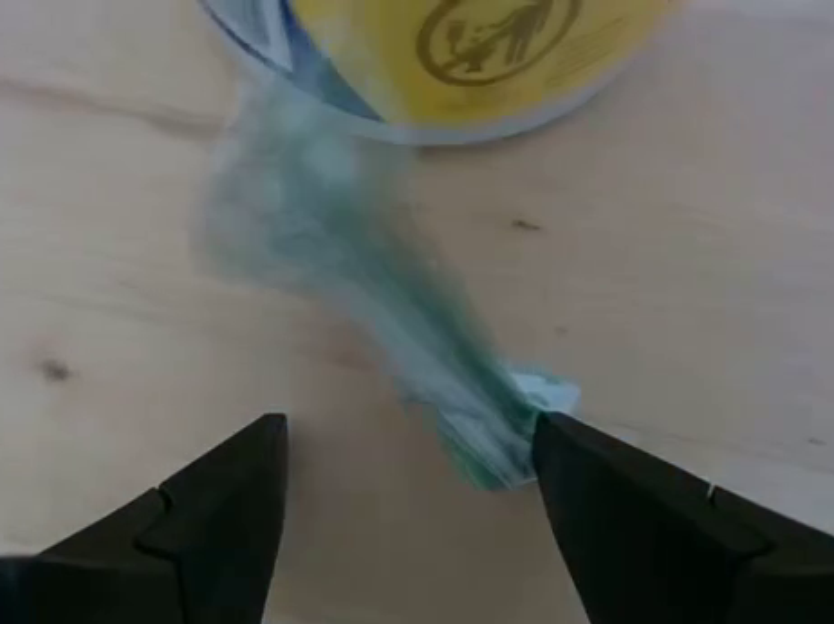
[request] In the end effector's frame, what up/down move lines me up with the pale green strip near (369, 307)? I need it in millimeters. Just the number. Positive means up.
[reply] 20
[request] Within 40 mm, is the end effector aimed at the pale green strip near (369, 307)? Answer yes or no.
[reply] yes
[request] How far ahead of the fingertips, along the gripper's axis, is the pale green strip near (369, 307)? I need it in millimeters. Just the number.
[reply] 13
